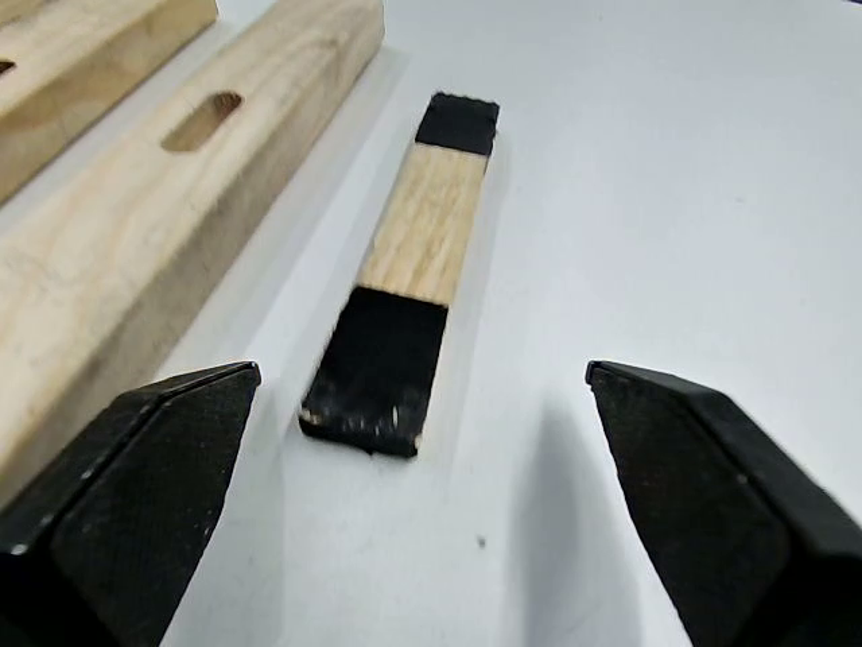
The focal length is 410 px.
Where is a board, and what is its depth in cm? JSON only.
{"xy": [109, 270], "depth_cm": 9.4}
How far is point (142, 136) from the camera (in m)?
0.119
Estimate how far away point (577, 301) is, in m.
0.127
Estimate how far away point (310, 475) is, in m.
0.098
